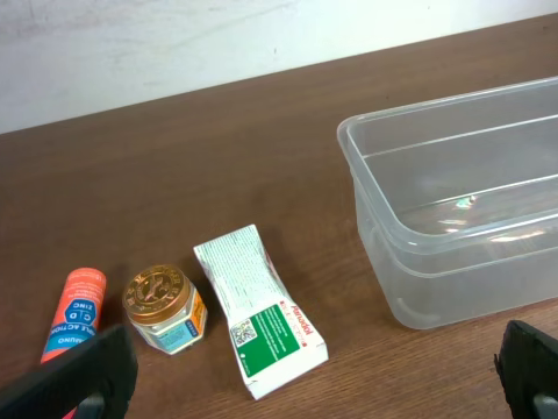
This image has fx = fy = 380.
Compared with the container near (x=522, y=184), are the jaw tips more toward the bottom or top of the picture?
bottom
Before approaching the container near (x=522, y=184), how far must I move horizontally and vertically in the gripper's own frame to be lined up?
18.7 cm right, 6.0 cm down
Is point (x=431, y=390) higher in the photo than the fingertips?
no
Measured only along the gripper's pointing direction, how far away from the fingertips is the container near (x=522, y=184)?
25.4 cm
